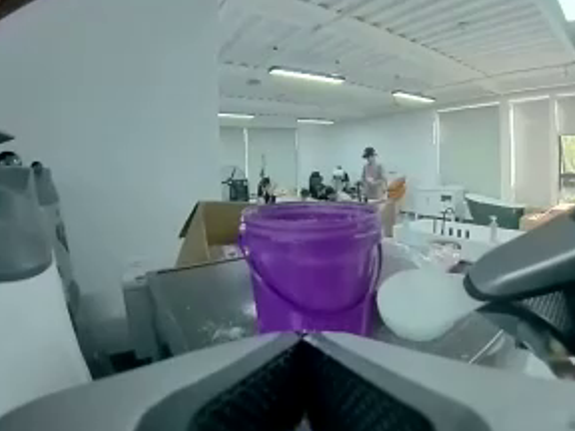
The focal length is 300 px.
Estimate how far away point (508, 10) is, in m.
2.30
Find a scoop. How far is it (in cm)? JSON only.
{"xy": [436, 302], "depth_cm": 14.4}
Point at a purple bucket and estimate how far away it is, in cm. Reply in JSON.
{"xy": [306, 268], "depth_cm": 28.0}
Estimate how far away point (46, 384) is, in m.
0.23
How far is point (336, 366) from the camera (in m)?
0.09
